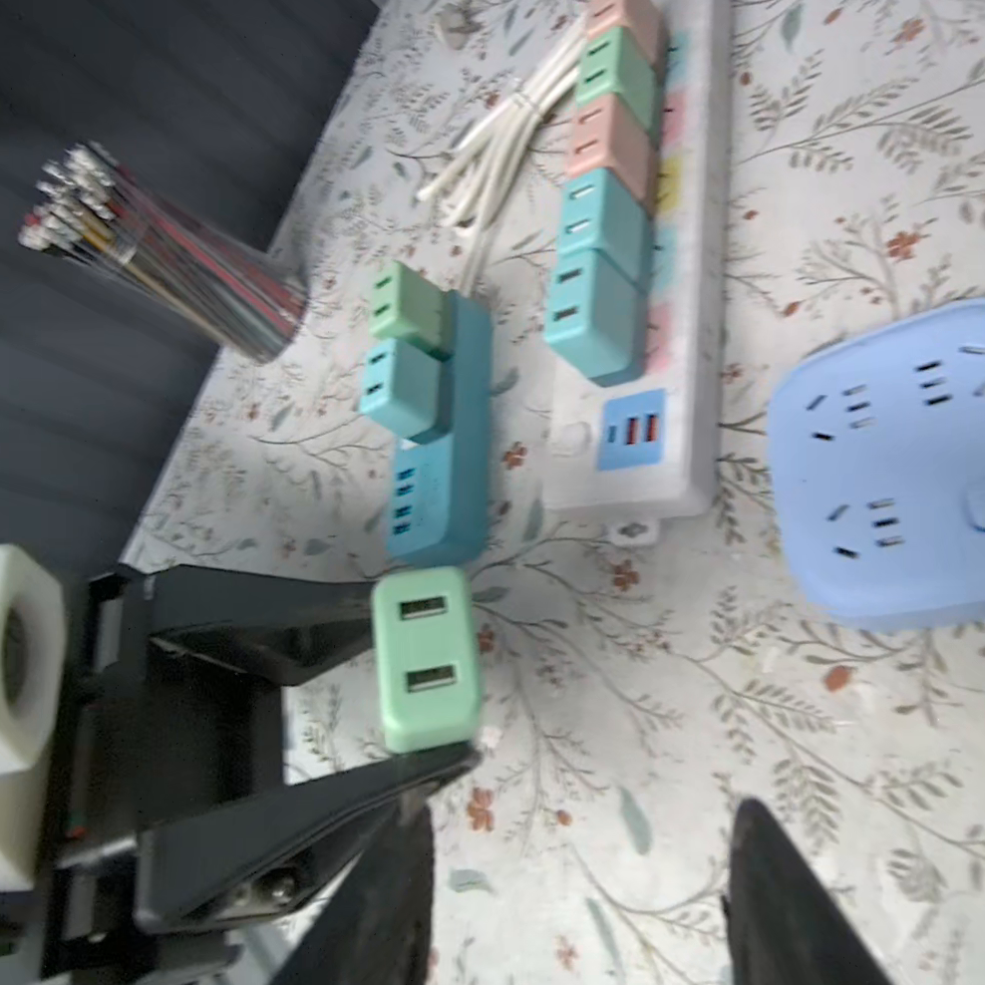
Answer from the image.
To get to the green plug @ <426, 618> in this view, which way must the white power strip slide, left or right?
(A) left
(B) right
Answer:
A
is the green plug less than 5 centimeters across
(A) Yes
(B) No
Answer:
A
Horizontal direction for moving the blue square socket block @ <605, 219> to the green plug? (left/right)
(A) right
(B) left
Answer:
B
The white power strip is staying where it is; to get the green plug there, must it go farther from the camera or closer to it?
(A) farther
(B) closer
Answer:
A
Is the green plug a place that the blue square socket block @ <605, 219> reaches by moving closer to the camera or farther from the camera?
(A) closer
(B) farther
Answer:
A
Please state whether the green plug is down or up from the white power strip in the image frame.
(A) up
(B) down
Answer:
B
